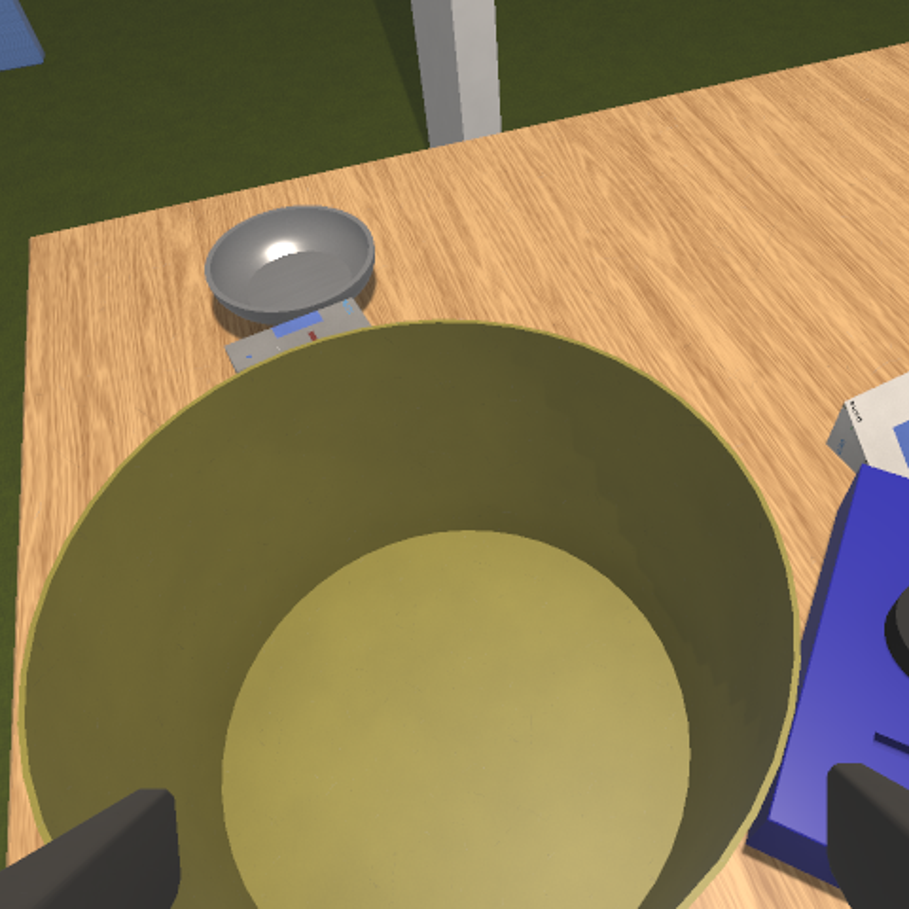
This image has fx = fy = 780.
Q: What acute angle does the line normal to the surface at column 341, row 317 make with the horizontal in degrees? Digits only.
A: 90
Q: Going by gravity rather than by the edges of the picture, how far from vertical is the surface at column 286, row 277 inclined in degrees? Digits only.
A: 90
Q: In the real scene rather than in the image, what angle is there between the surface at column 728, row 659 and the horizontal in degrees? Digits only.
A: 85
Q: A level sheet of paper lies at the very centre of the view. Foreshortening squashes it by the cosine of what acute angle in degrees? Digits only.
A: 38
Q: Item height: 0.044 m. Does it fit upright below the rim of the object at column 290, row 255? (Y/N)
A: N
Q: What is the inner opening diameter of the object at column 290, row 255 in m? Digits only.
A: 0.097
